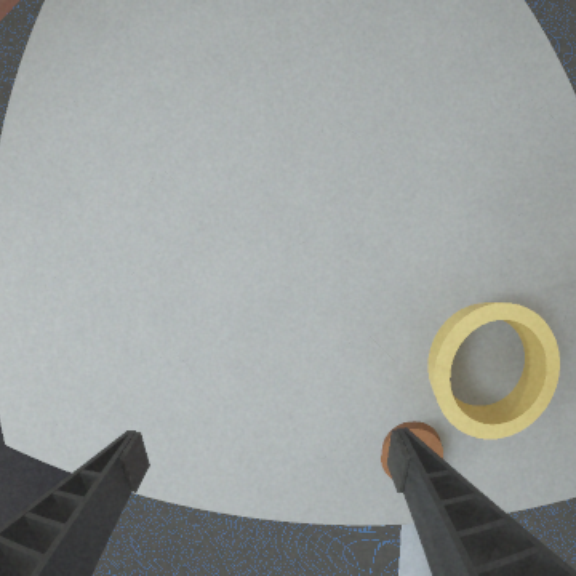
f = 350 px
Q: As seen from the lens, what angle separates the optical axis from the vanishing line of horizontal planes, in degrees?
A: 72
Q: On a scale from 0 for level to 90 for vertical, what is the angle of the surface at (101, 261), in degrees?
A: 0
